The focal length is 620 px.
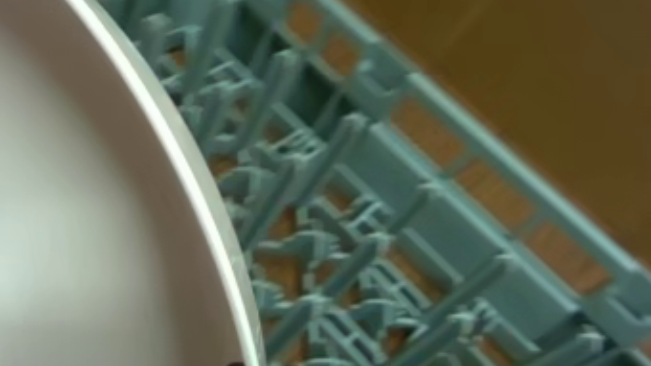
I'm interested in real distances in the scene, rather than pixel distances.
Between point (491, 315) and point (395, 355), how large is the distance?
0.073 m

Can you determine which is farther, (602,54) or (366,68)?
(602,54)

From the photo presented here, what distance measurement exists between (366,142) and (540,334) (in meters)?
0.149

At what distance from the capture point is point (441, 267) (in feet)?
1.264

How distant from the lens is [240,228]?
34.5 centimetres

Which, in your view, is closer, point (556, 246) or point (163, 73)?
point (556, 246)

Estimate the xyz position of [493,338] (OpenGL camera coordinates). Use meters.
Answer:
(0.096, -0.090, -0.374)

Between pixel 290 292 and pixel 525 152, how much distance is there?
0.285 m

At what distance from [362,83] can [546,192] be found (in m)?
0.119

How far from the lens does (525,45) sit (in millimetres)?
503

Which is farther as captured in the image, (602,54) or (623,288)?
(602,54)

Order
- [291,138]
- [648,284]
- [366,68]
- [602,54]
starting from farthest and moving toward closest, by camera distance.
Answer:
[602,54] → [291,138] → [366,68] → [648,284]

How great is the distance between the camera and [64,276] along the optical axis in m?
0.119

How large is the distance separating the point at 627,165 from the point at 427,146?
208 millimetres

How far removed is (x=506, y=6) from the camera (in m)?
0.499

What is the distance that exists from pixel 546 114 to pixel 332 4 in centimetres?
23.0

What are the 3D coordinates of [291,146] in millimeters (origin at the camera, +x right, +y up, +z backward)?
(-23, 24, -403)

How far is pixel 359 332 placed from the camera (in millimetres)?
337

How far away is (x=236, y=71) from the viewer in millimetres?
415

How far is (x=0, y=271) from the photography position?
12.0cm

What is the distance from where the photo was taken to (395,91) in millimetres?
366

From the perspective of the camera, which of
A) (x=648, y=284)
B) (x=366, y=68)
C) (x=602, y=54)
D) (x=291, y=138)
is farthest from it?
(x=602, y=54)

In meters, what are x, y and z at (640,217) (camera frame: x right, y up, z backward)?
(0.239, -0.026, -0.501)
